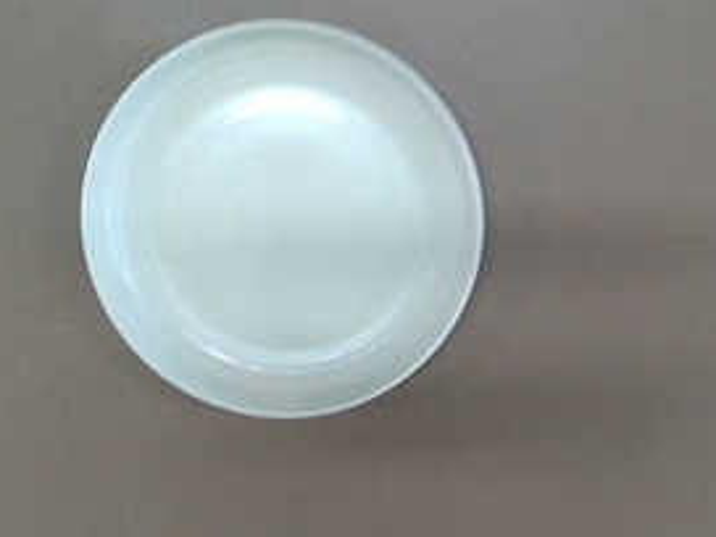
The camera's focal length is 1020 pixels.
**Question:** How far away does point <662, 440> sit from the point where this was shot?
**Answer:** Close to 53.7 centimeters.

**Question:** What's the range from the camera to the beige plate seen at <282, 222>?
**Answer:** 52.5 centimeters from the camera.

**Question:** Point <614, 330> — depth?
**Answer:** 52.7 centimeters from the camera.

